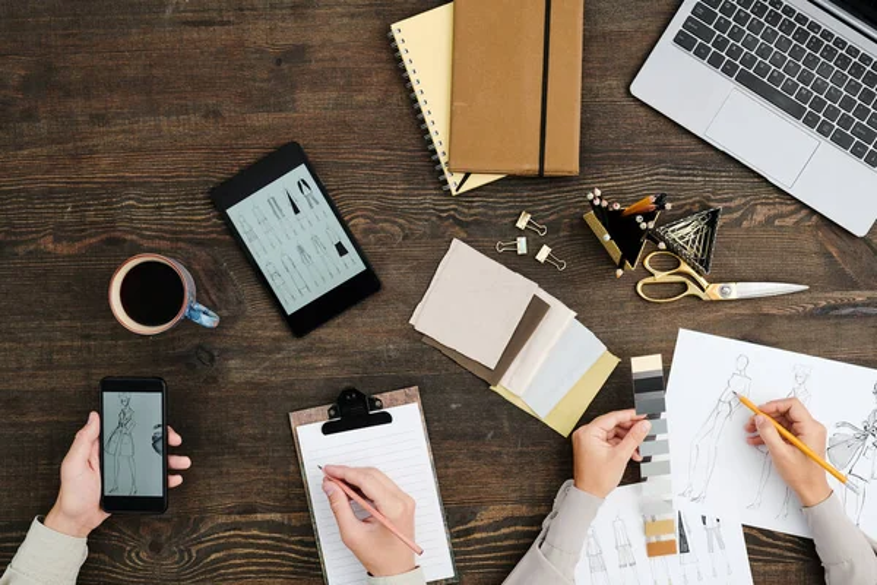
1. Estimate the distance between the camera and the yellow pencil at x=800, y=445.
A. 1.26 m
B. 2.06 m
A
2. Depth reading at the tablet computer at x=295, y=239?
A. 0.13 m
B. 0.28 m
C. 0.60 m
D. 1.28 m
D
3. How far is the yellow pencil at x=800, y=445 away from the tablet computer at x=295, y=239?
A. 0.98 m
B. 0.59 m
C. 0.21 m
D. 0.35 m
B
